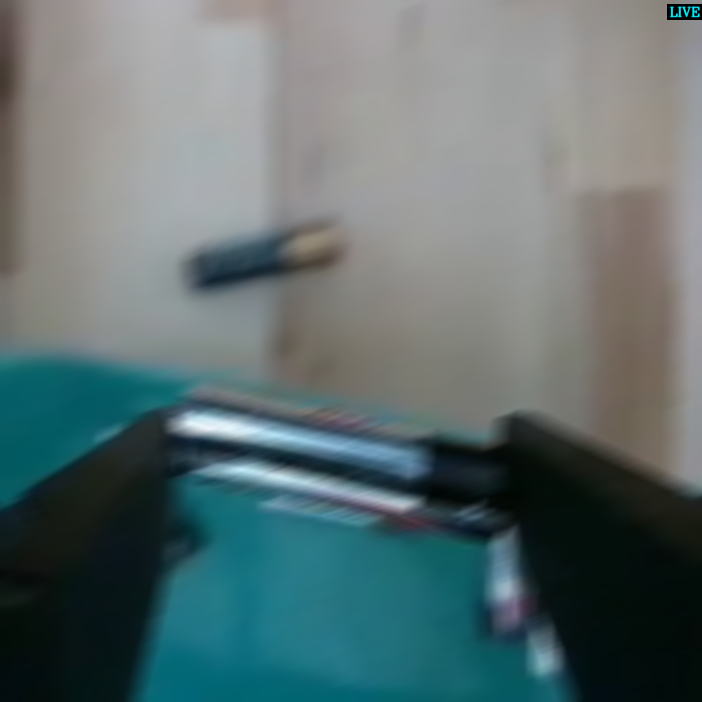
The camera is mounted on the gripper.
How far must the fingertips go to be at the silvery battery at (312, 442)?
Roughly 0.5in.

